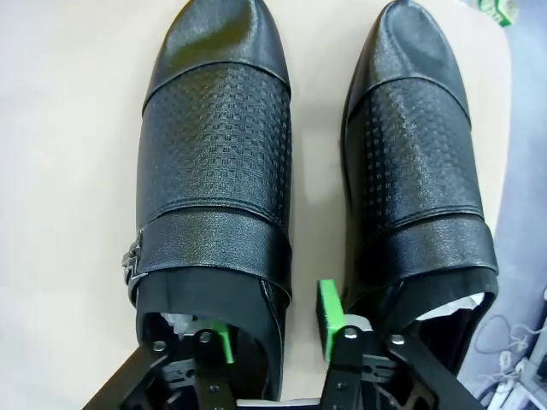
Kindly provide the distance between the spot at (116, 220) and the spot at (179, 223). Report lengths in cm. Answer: About 10.7 centimetres.
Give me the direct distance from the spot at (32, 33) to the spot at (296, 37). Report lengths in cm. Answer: Roughly 21.2 centimetres in a straight line.
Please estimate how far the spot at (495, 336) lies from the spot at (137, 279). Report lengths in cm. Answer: roughly 181.8 centimetres
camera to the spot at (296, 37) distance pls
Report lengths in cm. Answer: It's roughly 17.7 centimetres from the lens.
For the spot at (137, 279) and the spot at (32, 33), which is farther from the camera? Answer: It would be the spot at (32, 33).
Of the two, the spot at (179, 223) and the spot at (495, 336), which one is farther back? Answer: That would be the spot at (495, 336).
